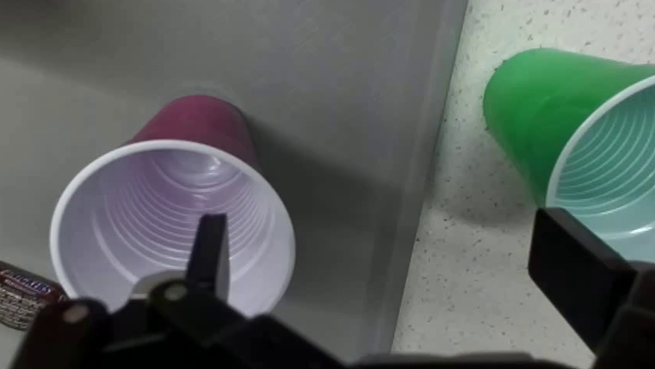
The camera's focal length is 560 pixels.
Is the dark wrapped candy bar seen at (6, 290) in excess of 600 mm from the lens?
no
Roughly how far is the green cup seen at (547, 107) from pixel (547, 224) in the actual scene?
around 10.4 cm
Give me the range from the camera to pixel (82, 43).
around 28.9 cm
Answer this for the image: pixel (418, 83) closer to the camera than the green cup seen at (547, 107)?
no
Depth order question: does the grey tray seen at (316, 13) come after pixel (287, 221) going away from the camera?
yes
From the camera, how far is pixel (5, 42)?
around 28.4 cm
